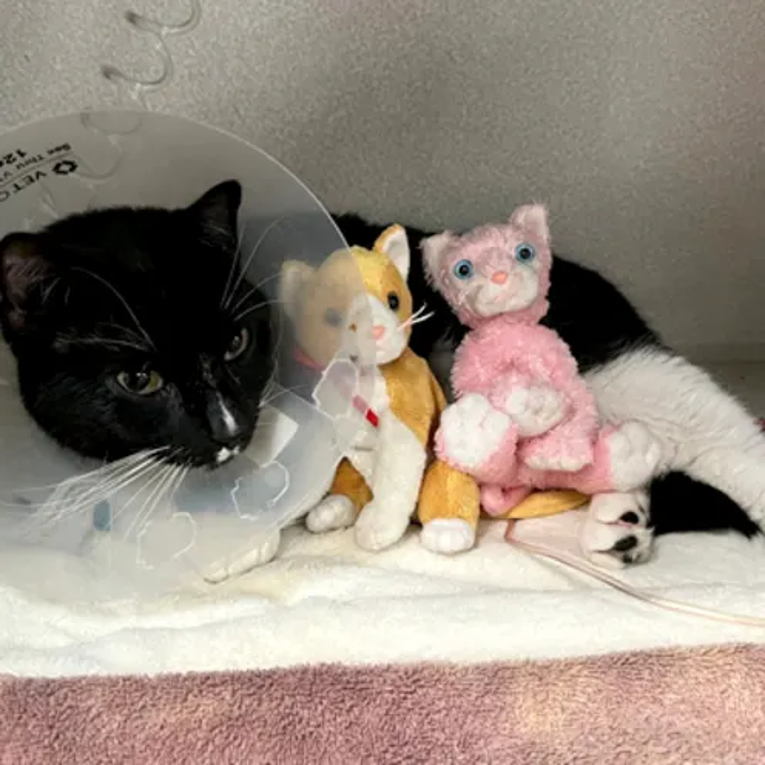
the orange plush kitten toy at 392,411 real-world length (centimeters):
16.7
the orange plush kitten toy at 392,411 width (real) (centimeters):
9.5
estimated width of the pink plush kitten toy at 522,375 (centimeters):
10.1
